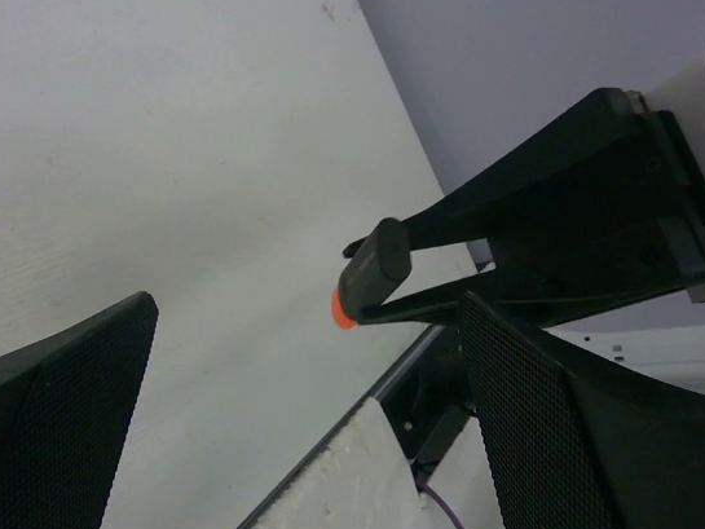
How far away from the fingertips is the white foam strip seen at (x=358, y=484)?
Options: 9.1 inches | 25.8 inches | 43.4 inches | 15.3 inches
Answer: 15.3 inches
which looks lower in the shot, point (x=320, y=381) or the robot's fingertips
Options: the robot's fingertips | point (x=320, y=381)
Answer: point (x=320, y=381)
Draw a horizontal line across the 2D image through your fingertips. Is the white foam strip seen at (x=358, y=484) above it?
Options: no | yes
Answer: no
